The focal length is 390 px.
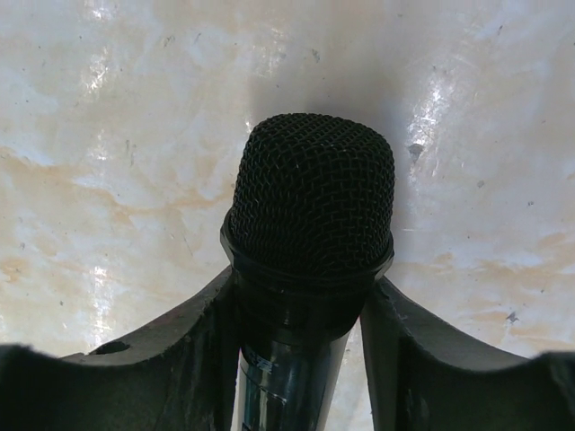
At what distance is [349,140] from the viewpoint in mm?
106

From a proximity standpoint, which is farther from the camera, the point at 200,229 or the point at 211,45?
the point at 200,229

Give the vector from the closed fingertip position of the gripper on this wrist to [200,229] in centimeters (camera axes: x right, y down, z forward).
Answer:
(-3.9, -1.6, 0.1)

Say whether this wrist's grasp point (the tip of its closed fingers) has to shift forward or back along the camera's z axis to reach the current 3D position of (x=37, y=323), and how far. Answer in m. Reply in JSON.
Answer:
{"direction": "forward", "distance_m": 0.035}

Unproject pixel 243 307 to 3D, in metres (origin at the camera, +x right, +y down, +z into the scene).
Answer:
(-0.013, 0.028, 0.118)

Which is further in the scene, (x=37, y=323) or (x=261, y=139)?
(x=37, y=323)

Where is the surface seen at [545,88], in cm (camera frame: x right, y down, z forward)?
(7.9, -3.9, 11.2)

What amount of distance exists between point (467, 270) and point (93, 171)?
0.14 metres

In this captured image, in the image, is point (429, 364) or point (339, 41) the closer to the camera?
point (429, 364)

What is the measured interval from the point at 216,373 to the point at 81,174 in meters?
0.10

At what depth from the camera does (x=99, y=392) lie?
4.8 centimetres

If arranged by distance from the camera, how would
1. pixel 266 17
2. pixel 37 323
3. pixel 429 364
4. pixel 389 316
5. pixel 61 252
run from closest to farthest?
pixel 429 364 < pixel 389 316 < pixel 266 17 < pixel 61 252 < pixel 37 323

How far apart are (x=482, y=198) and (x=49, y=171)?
0.15 metres

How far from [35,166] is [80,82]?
39 millimetres

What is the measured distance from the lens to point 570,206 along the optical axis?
0.13 metres

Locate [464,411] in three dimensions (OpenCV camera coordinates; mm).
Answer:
(24, 27, 51)

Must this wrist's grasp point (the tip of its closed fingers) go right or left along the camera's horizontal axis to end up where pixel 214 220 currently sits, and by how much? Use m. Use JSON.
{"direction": "left", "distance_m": 0.033}

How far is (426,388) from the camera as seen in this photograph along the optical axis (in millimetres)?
60

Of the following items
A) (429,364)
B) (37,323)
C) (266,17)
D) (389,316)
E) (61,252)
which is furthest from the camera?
(37,323)

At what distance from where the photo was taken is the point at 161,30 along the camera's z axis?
120 mm

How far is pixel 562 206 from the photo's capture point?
0.419ft

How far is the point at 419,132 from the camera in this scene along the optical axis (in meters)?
0.12

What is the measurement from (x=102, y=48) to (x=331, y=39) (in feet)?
0.23

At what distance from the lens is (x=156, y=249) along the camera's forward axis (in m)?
0.16

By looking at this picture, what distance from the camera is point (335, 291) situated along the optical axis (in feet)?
0.36

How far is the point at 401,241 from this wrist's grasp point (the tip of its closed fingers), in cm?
3.8
